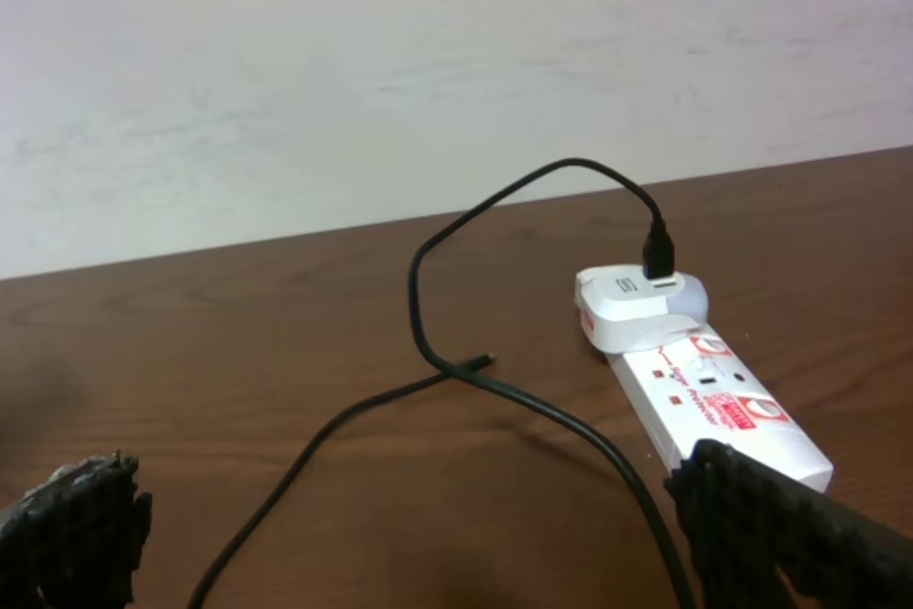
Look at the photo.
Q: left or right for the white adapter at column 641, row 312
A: Right
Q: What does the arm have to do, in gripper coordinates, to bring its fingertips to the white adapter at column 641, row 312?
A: Right by 14.1 cm / down by 6.5 cm / forward by 21.4 cm
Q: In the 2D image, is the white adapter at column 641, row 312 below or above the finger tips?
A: Above
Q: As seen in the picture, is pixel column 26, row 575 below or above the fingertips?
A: Below
